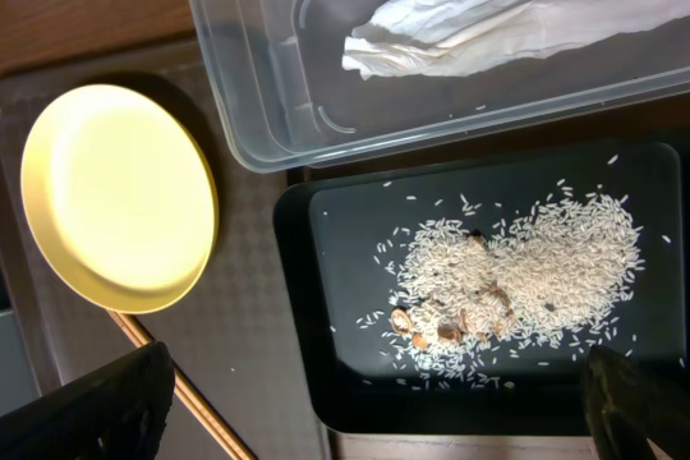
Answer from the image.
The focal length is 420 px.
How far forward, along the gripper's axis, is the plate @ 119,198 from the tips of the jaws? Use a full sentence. The along-axis distance from the fingertips to the plate @ 119,198 works out to 0.26 m.
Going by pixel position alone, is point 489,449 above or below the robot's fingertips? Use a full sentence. Point 489,449 appears below the robot's fingertips in the photo.
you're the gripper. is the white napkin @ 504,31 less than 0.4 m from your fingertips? Yes
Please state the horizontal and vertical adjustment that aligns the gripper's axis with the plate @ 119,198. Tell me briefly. It's 0.22 m to the left and 0.05 m down.
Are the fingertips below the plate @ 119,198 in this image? Yes.
